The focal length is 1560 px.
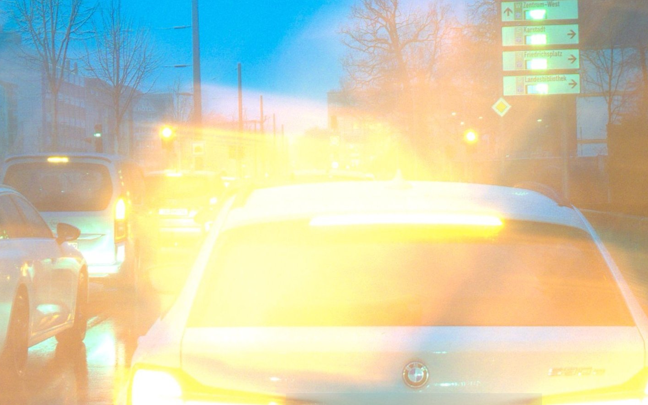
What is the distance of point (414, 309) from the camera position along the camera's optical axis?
4.27 metres

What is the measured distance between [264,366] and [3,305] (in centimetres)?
689

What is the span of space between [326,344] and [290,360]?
11cm

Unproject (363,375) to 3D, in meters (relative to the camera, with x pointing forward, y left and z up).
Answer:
(4.25, -0.11, -0.47)

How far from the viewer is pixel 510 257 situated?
13.9 feet

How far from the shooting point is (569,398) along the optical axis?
4199mm

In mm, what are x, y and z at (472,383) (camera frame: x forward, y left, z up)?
(4217, -401, -486)

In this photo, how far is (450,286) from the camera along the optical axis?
4.27 m

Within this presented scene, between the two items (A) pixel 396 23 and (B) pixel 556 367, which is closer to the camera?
(B) pixel 556 367

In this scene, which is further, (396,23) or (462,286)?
(396,23)

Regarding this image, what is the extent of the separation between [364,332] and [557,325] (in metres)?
0.52

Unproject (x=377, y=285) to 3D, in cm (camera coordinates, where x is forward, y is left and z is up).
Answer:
(429, -15, -23)

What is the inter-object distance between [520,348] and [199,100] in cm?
5759

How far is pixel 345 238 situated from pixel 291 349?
1.16 ft

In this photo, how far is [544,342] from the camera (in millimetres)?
4207

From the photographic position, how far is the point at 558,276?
424 cm

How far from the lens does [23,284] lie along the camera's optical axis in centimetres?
1069

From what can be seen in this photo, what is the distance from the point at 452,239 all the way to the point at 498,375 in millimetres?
393

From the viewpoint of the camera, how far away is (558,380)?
13.8 ft

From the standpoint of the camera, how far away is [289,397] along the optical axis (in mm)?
4239

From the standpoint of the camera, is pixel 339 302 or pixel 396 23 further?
pixel 396 23
